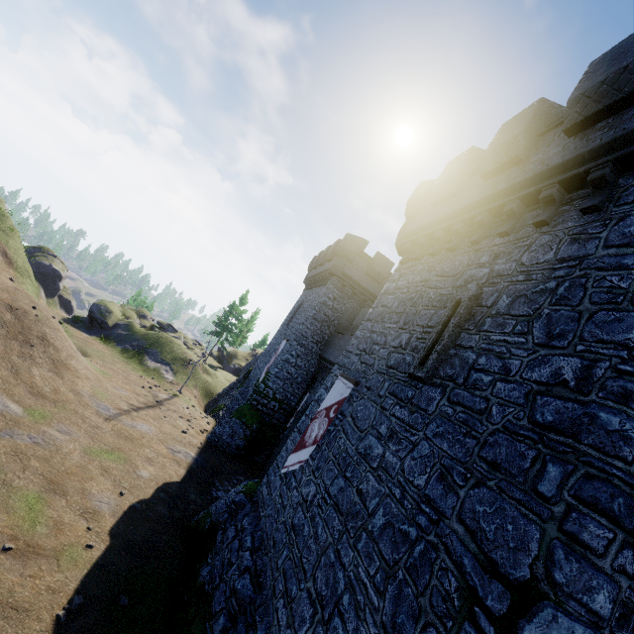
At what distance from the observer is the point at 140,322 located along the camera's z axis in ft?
141

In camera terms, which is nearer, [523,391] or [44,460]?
[523,391]

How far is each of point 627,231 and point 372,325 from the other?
7.46 meters

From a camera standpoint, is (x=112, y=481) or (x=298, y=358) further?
(x=298, y=358)

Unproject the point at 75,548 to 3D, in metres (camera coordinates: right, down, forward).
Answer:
(-6.78, 6.50, 8.91)

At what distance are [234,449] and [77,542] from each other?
1175 cm

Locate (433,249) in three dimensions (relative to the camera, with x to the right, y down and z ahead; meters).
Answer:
(3.95, -2.30, 10.75)

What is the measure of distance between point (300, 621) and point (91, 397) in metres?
15.9

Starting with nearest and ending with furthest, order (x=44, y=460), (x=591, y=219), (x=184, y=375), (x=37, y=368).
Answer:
(x=591, y=219), (x=44, y=460), (x=37, y=368), (x=184, y=375)

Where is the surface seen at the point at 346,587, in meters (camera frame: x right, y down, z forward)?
(0.53, 4.89, 5.73)

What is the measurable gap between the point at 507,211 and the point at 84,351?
97.4ft

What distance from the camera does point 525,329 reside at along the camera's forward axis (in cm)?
568

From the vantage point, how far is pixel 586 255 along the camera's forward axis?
548cm

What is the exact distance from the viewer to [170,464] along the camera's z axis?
15.4 metres

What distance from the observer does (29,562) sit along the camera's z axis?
7.89m

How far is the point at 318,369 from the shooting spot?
22562 mm

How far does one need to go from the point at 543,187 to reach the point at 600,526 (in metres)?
6.57

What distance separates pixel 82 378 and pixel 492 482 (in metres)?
20.8

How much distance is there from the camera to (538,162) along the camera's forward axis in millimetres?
7621

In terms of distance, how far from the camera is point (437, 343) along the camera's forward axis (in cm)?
761

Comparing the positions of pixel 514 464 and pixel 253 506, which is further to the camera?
pixel 253 506

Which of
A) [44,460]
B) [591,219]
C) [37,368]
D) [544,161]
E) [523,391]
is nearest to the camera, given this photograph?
[523,391]

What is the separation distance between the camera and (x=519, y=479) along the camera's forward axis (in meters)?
4.29
